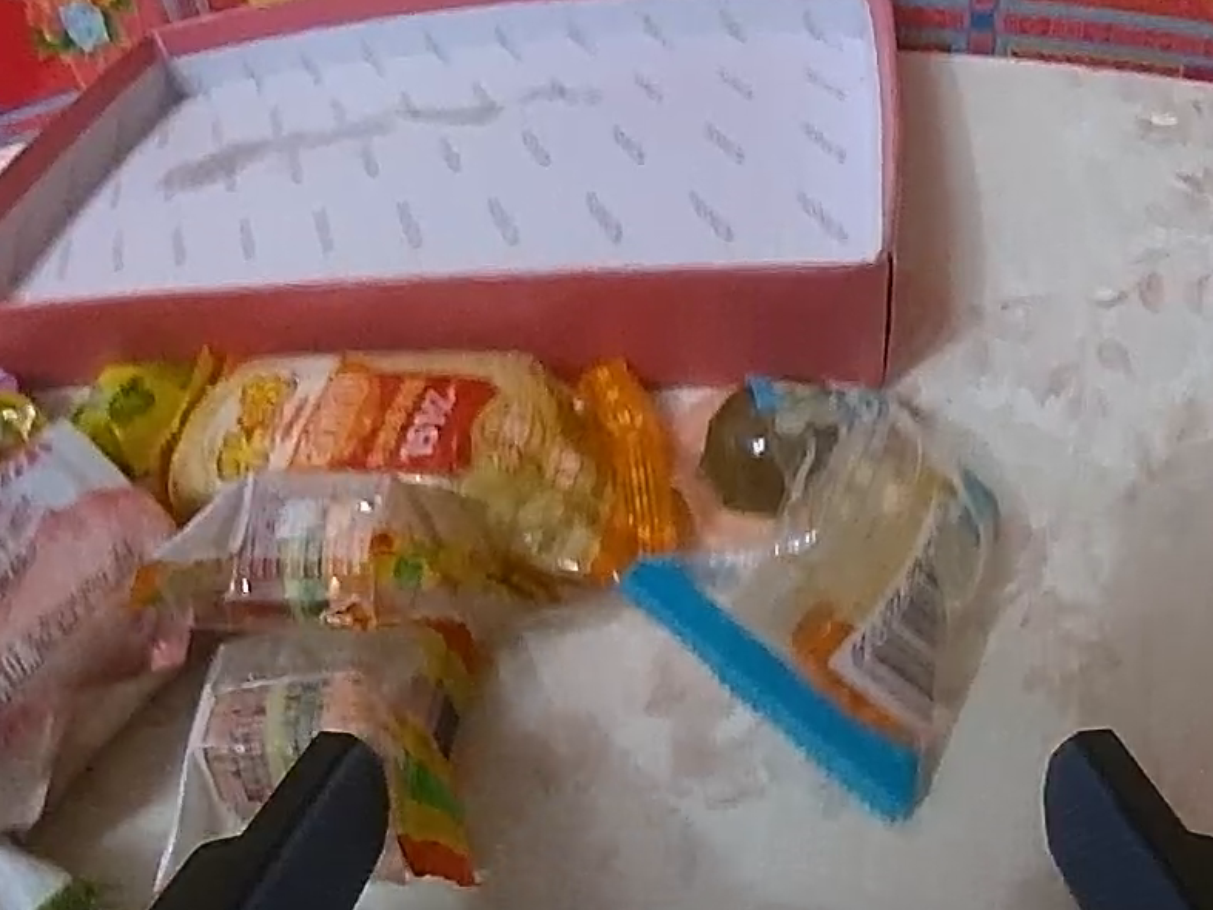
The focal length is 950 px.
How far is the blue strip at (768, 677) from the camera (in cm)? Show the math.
True size ≈ 5.2 cm
Opposite edges: (636, 566), (917, 802)
Apparent size = √((917 - 636)² + (802 - 566)²) = 367 px
Depth = focal length × true size / apparent size = 950 × 5.2 / 367 = 13.5 cm
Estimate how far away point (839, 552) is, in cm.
13.1
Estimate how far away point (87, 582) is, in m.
0.132
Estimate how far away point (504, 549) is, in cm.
15.5
